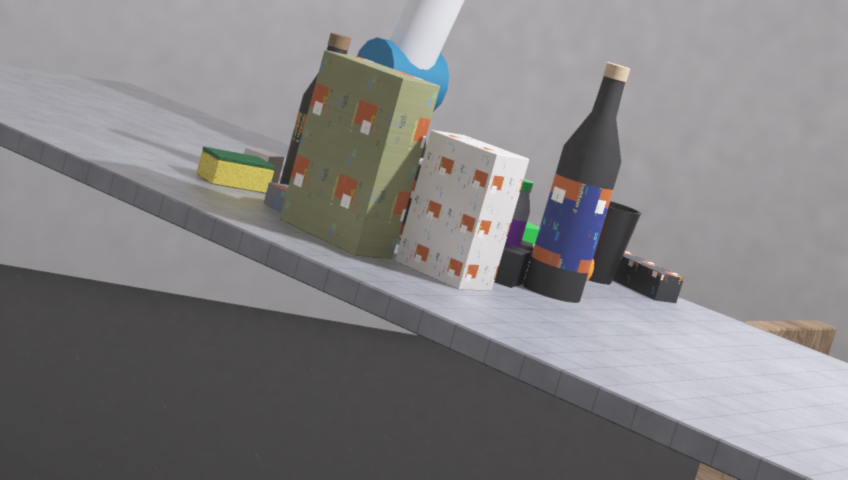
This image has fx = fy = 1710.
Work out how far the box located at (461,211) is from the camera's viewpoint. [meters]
approx. 2.03 m
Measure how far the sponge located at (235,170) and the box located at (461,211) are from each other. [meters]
approx. 0.40 m
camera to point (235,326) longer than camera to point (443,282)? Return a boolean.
true
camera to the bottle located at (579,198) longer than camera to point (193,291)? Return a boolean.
false
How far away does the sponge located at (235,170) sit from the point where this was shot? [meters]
approx. 2.29 m
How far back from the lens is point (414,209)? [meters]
approx. 2.08 m
